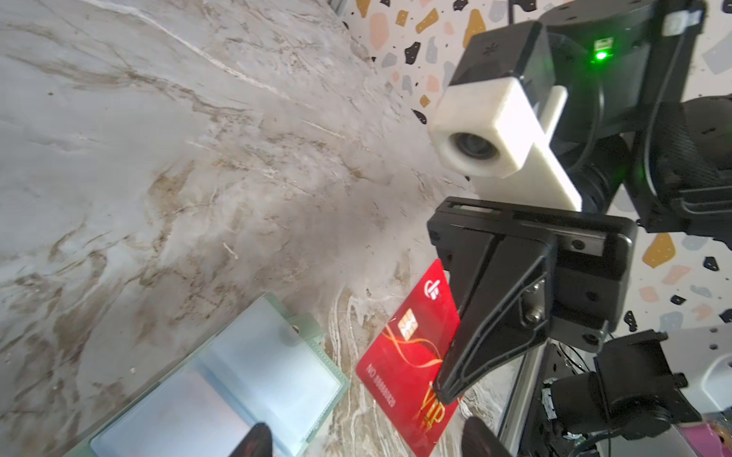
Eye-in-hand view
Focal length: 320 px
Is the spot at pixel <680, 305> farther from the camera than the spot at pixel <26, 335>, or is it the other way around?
The spot at pixel <680, 305>
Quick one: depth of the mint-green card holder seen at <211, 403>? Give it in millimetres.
About 204 millimeters
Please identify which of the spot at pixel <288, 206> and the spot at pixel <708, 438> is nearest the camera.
The spot at pixel <288, 206>
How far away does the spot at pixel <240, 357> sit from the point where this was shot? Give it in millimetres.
About 226 millimeters
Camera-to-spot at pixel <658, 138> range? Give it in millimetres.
About 188 millimeters
